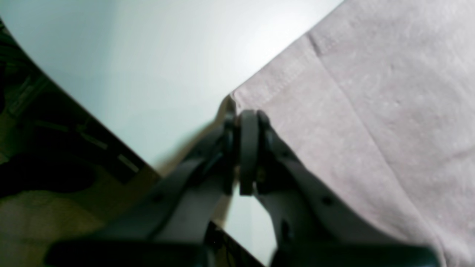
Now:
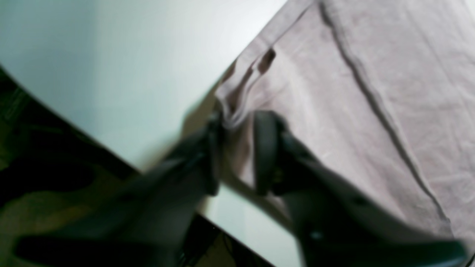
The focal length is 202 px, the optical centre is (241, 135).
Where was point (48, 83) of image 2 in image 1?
[41, 41]
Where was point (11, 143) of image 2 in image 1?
[13, 138]
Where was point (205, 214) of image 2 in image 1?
[228, 227]
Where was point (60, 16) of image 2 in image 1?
out of view
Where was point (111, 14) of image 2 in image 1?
out of view
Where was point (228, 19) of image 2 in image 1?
out of view
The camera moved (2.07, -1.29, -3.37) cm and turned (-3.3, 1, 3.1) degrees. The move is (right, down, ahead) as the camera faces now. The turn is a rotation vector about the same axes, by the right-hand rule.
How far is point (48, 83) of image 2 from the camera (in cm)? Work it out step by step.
Match in image 1: (41, 41)
Lens distortion: too large to triangulate
Estimated depth ≈ 12.3 cm
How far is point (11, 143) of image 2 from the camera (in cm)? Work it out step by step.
Match in image 1: (13, 138)
Lens distortion: too large to triangulate
Estimated depth ≈ 69.7 cm
